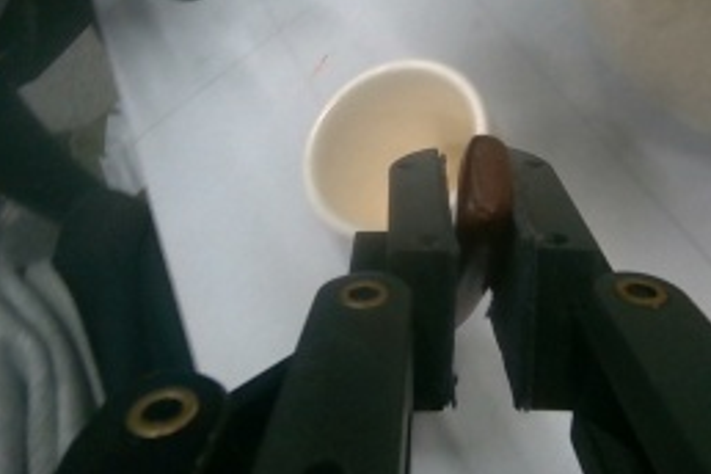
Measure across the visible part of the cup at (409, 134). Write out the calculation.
True size: about 6.4 cm
Edge pixels: (303, 180), (484, 103)
Size in the image = sqrt((484 - 303)^2 + (180 - 103)^2) = 197 px
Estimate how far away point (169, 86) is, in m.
0.35
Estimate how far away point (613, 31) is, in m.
0.19
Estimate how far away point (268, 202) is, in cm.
28.8
